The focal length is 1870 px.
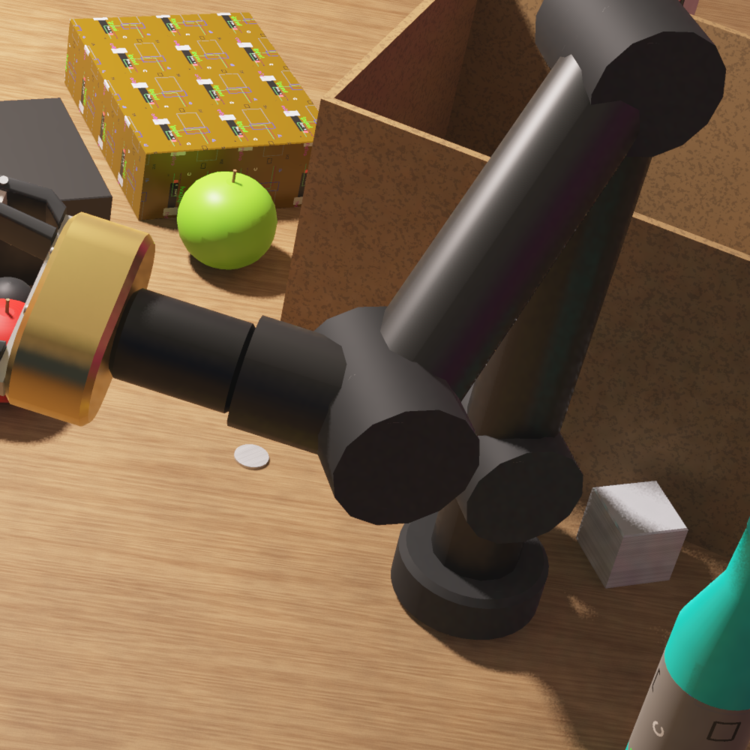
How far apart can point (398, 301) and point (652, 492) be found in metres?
0.37

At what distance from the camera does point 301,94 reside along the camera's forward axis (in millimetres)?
1506

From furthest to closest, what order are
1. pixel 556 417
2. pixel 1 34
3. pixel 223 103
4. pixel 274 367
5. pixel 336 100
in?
1. pixel 1 34
2. pixel 223 103
3. pixel 336 100
4. pixel 556 417
5. pixel 274 367

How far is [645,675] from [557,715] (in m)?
0.07

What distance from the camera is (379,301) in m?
1.25

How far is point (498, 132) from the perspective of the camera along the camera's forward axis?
1.49m

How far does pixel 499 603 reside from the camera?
112.5cm

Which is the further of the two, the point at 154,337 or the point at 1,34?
the point at 1,34

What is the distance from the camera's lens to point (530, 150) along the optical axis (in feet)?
2.98

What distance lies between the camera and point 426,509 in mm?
893

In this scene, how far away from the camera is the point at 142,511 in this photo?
1.18 meters

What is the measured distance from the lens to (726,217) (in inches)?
57.03

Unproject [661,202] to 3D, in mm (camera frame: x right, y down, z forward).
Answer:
(225, -135, 1464)

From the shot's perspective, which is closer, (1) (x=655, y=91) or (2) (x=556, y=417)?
(1) (x=655, y=91)

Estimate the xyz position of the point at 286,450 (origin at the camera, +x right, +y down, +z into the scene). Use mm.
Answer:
(-60, 51, 1253)

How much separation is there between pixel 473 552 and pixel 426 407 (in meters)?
0.29

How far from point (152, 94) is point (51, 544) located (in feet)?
1.50
